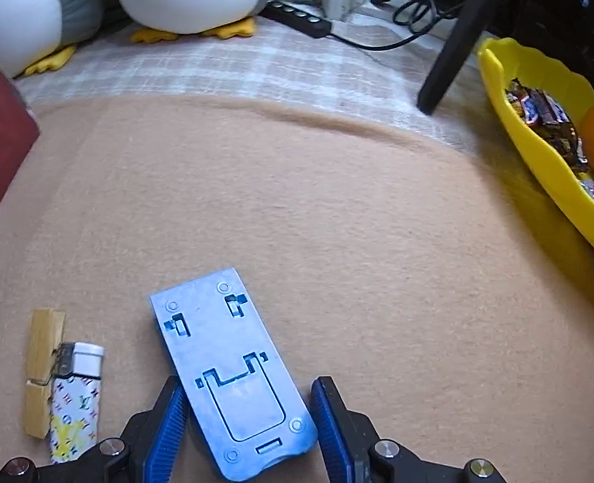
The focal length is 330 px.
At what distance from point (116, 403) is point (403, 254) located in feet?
0.471

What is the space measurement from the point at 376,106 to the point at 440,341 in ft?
0.472

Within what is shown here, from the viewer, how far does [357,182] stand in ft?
0.542

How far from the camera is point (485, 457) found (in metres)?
0.111

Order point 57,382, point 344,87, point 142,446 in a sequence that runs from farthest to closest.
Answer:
1. point 344,87
2. point 57,382
3. point 142,446

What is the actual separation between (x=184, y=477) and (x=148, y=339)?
0.060 meters

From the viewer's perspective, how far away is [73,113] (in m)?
0.181

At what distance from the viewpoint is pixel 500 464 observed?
109 millimetres

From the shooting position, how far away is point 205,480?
0.099 m

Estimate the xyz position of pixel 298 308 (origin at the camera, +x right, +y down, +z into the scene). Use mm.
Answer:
(1, 27, 134)

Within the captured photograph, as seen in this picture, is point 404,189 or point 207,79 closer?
point 404,189

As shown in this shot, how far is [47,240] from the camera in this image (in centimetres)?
13.8

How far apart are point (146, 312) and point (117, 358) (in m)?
0.024

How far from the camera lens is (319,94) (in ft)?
0.646

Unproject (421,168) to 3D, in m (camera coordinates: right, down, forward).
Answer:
(0.071, -0.043, 0.175)

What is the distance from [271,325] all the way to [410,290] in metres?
0.064

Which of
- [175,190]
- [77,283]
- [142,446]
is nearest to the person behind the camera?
[142,446]

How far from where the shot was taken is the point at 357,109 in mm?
193

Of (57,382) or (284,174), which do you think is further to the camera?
(284,174)

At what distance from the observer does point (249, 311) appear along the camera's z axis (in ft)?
0.374

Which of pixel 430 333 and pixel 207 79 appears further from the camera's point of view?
pixel 207 79

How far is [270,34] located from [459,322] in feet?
0.801

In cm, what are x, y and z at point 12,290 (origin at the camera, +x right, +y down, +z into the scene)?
(-14.8, 1.9, 12.4)
